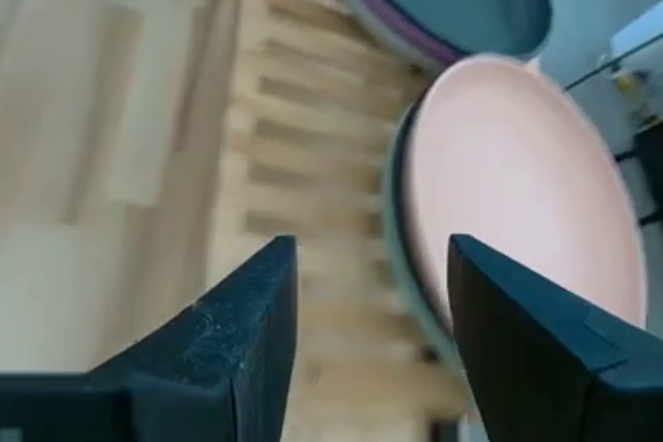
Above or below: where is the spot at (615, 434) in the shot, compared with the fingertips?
Below.
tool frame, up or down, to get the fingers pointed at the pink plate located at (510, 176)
down
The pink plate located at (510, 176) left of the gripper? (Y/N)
N.
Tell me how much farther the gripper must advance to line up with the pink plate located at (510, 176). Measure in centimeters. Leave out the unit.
21.7
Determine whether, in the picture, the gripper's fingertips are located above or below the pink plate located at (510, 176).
Below.
